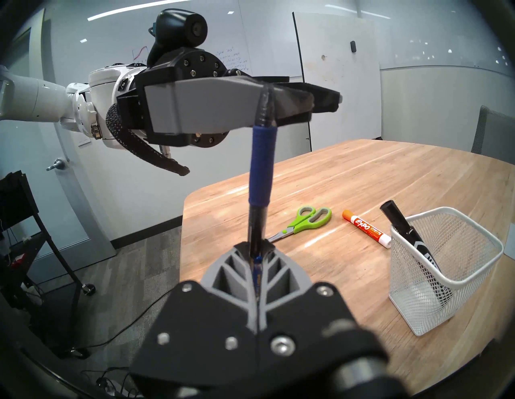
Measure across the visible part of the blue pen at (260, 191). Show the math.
Actual span: about 1.0 cm
Edge pixels: (249, 190), (270, 192)
Span in pixels = sqrt((270 - 249)^2 + (192 - 190)^2) = 21 px
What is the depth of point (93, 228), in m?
1.578
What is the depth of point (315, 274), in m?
0.288
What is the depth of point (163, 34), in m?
0.138
